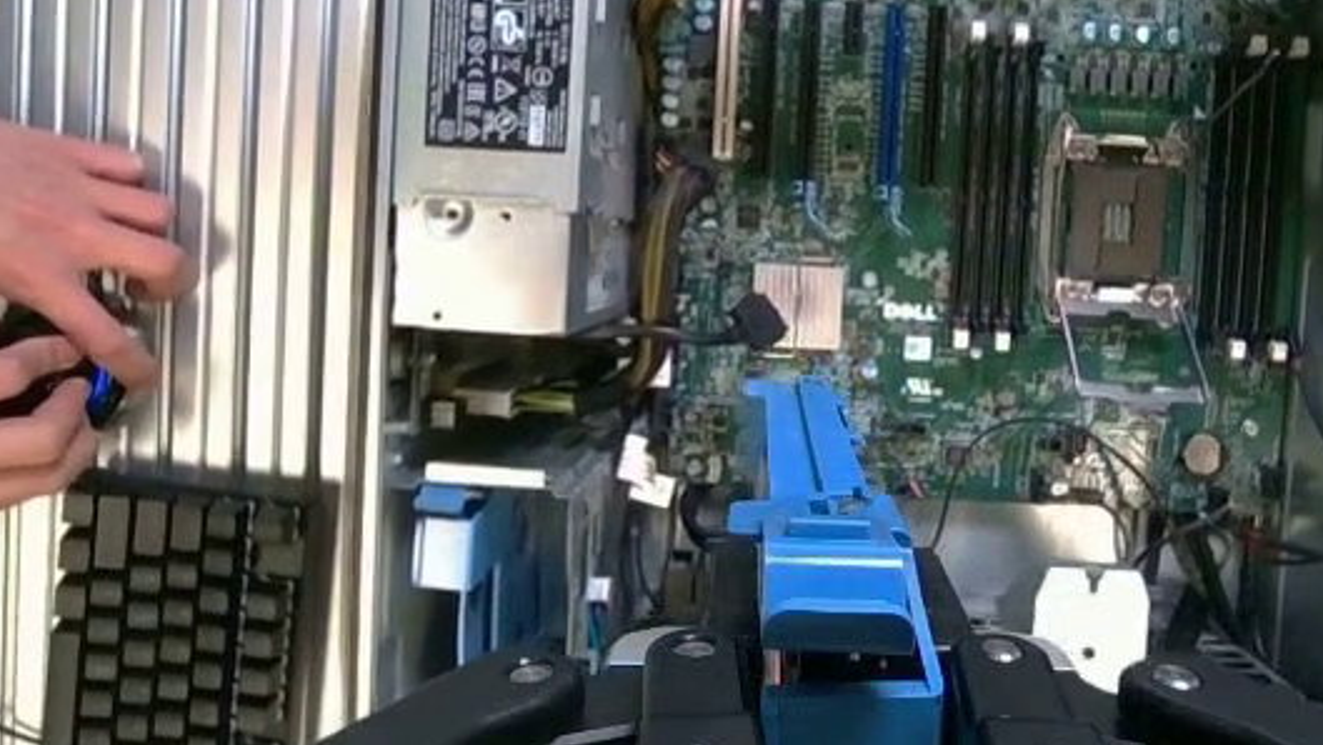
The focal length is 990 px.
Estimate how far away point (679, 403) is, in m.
0.499
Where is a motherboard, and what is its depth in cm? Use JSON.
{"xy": [1004, 133], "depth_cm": 48.7}
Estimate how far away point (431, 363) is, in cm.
38.2
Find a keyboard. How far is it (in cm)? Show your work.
Pixel: (181, 588)
Edges: (49, 681), (285, 703)
Size in the image = √((285 - 49)² + (703 - 681)²) = 237 px
Actual size ≈ 11.9 cm
Distance from the camera = focal length × actual size / size in the image = 990 × 11.9 / 237 = 49.7 cm
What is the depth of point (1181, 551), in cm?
50.9
